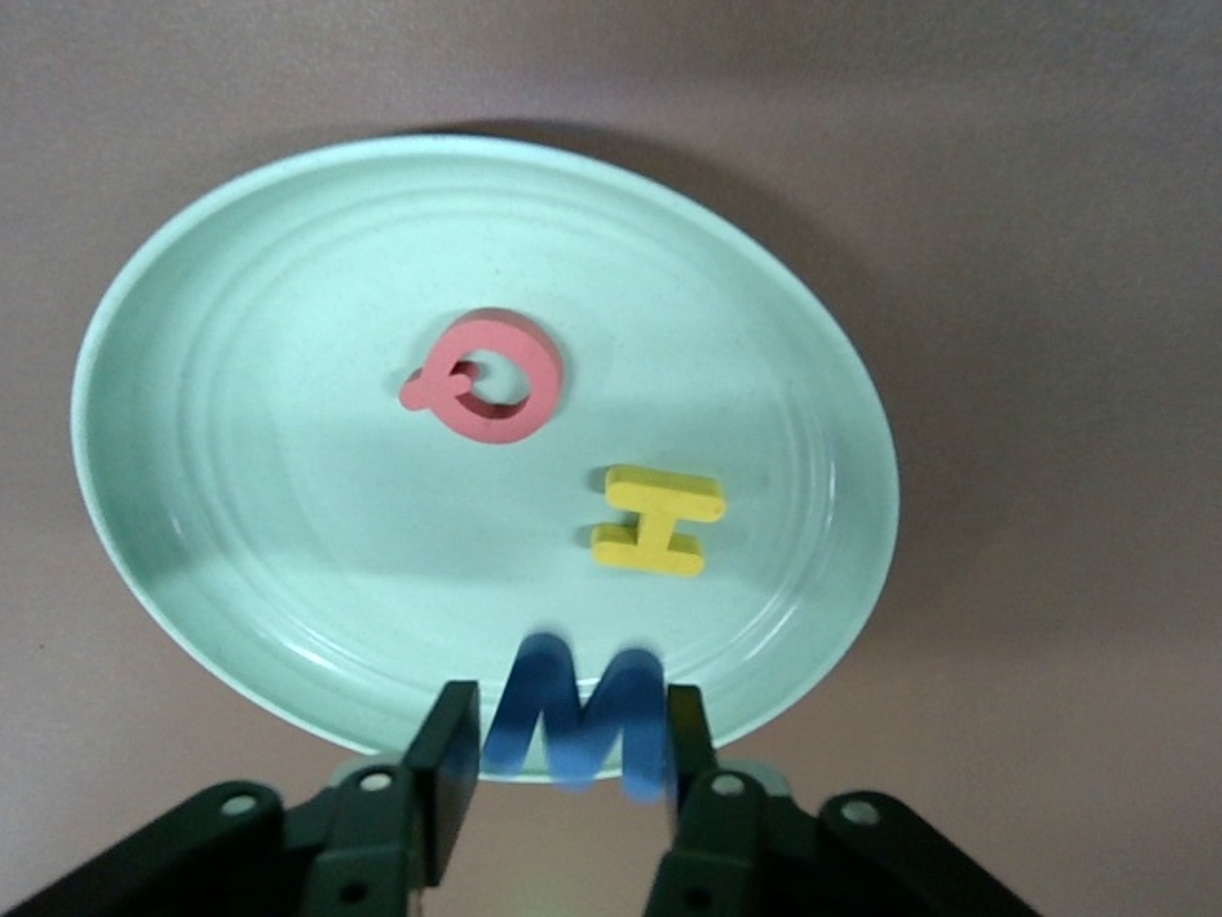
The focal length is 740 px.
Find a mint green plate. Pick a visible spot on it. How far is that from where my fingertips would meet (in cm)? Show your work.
Where the fingertips would meet: pixel (570, 746), depth ≈ 16.4 cm
Mint green plate: pixel (251, 480), depth ≈ 20.2 cm
Forward = object depth − fingertip depth = 20.2 − 16.4 = 3.8 cm
Right of the fingertips ≈ -9.0 cm
Down from the fingertips ≈ -5.9 cm
Straight-line distance = √(forward² + right² + down²) = √(3.8² + (-9.0)² + (-5.9)²) = 11.4 cm
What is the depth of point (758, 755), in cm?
27.7
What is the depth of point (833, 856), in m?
0.105
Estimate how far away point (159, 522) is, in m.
0.196
